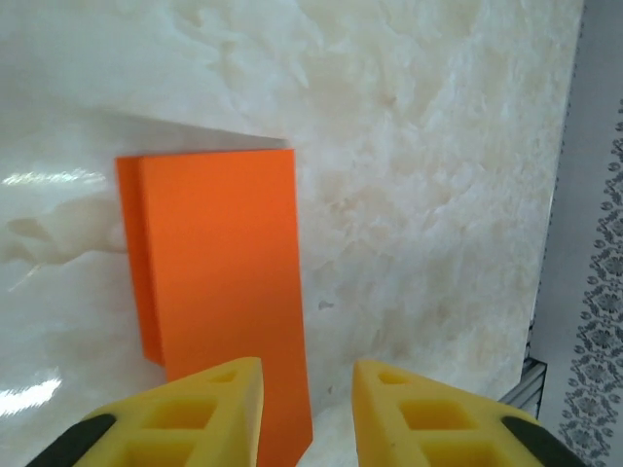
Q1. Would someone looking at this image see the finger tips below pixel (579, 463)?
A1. no

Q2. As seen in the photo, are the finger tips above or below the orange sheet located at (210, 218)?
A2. below

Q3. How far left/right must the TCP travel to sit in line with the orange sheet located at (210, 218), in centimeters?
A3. 4.5 centimeters to the left

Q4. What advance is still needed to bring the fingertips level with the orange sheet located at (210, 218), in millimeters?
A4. 92 millimeters

